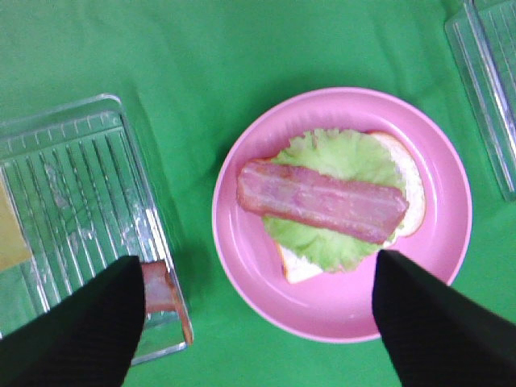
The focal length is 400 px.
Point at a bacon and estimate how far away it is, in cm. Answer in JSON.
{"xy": [366, 211], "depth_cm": 31.7}
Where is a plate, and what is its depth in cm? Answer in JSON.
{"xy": [325, 308], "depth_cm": 34.0}
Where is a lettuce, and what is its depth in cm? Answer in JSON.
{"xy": [348, 155], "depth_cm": 32.1}
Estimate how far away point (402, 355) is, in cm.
10.2
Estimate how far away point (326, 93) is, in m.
0.31
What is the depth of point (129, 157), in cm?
33.5
